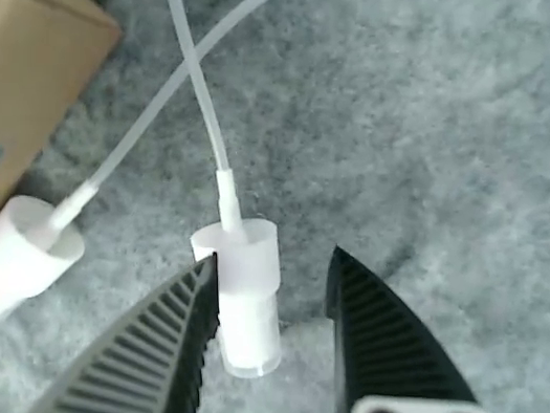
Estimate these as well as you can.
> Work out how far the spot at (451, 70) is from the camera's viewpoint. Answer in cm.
11.9 cm, roughly.
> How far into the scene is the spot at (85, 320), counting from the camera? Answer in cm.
About 14.3 cm from the camera.
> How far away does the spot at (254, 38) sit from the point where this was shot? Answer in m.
Approximately 0.118 m.
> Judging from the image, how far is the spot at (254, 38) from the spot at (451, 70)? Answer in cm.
Roughly 4.9 cm in a straight line.
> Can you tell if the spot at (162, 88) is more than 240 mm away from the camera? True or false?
False
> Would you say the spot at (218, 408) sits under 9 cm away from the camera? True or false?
False
